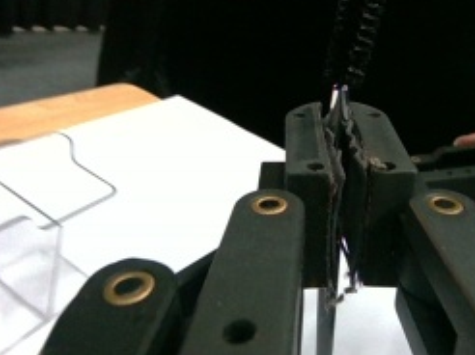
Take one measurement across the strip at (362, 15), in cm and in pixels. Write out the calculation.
Physical size ≈ 1.1 cm
Edges: (336, 9), (381, 20)
Size in pixels = √((381 − 336)² + (20 − 9)²) = 46 px
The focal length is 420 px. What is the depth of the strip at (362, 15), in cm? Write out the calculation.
Depth = focal length × physical size ÷ size in pixels = 420 × 1.1 ÷ 46 = 10.0 cm
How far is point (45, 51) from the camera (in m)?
2.103
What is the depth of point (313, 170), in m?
0.080
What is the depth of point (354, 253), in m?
0.085
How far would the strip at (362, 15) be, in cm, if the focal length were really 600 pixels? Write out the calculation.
Depth = focal length × physical size ÷ size in pixels = 600 × 1.1 ÷ 46 = 14.3 cm
